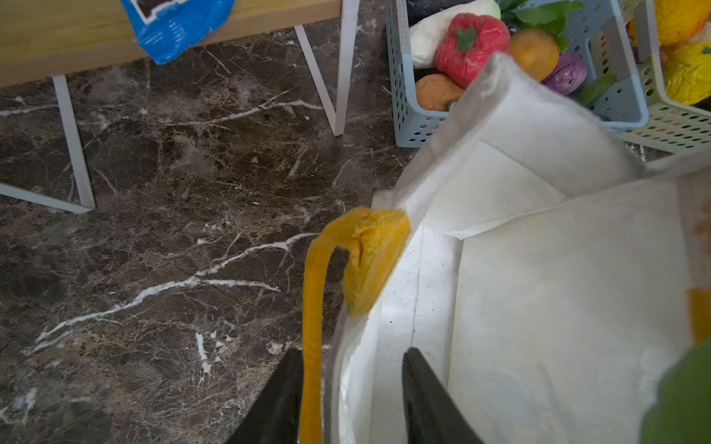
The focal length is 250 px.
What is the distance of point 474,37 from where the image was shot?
243 millimetres

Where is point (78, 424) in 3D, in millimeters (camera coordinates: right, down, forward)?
(-259, 178, 233)

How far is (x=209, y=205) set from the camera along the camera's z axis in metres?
0.284

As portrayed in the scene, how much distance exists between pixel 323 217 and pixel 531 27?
1.047ft

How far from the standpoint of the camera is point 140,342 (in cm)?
25.1

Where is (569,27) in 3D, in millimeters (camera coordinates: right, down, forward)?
(321, -269, 364)

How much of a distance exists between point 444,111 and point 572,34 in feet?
0.917

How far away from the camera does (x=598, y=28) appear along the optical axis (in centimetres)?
33.0

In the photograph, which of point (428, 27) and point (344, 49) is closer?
point (344, 49)

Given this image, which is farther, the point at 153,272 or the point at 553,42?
the point at 553,42

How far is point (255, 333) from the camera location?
267 millimetres

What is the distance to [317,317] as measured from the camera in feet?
0.320

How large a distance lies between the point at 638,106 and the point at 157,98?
57.4 centimetres

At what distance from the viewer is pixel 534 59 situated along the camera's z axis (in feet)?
0.938

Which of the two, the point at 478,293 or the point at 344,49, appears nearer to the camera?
the point at 344,49

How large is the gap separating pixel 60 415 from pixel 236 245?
0.211m

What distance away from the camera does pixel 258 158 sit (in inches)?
11.90
